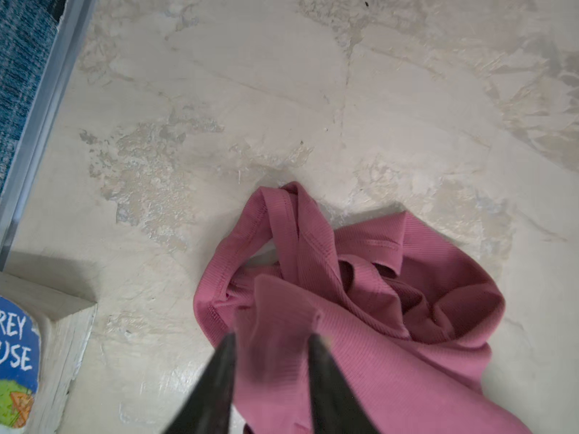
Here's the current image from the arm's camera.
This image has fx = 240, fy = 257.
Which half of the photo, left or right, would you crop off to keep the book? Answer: right
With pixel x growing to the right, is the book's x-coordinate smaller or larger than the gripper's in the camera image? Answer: smaller
